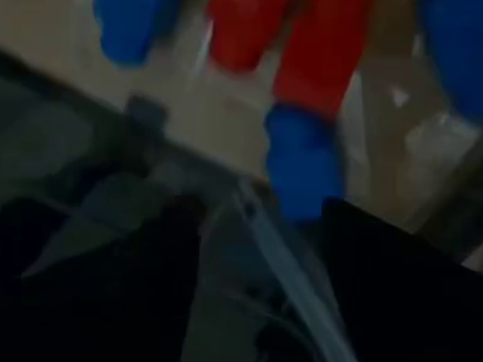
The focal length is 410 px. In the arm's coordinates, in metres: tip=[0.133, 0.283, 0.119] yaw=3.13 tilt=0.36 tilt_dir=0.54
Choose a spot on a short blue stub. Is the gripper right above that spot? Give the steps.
Short blue stub: pixel (303, 160)
Where the gripper would land: (310, 84)
Error right in the image ~ 0.000 m
Error up in the image ~ -0.040 m
Image right, in the arm's axes = (cos(yaw), sin(yaw)) = (cos(3.13), sin(3.13)) = (-1.000, 0.012)
Image up, in the arm's axes = (-sin(yaw), cos(yaw)) = (-0.012, -1.000)
Move = error right * image right + error up * image up = 0.000 * (-1.000, 0.012) + (-0.040) * (-0.012, -1.000) = (0.000, 0.040) m
Target = tip + move = (0.133, 0.283) + (0.000, 0.040) = (0.133, 0.323) m
Length of the move = sqrt(0.000**2 + 0.040**2) = 0.040 m
Lined up (within 0.02 m)? 0.040 >= 0.02, so no
